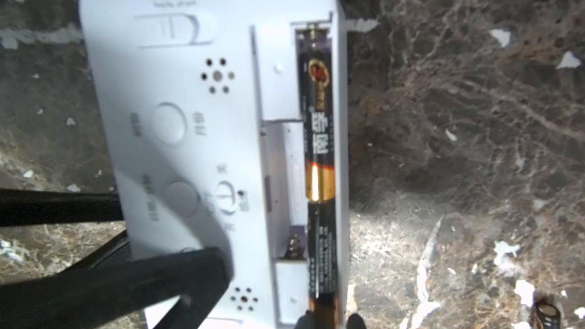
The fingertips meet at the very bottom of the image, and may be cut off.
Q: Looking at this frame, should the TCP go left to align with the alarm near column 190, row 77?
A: yep
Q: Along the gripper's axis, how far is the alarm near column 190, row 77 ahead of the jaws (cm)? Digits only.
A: 2.1
